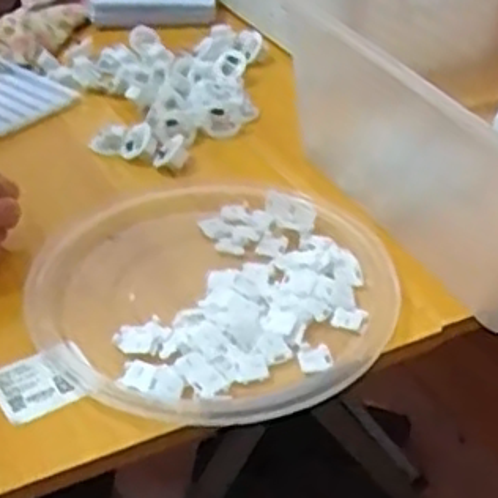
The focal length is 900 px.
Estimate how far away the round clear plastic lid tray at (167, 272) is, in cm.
62.2
